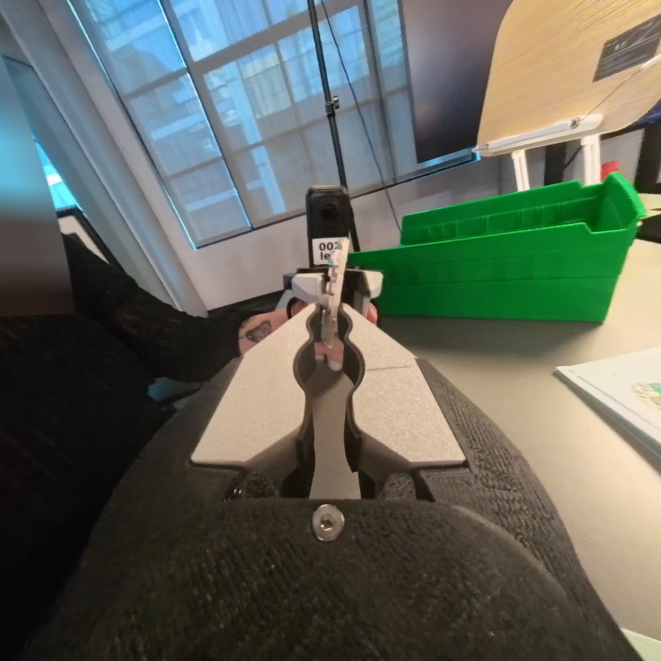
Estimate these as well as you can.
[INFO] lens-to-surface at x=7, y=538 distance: 19.6 centimeters.
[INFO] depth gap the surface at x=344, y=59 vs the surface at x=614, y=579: 214.3 centimeters.
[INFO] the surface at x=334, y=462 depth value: 22.1 centimeters.
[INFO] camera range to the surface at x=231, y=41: 226.9 centimeters.
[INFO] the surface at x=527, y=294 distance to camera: 28.8 centimeters.
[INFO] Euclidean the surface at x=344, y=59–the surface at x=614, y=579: 316.5 centimeters.
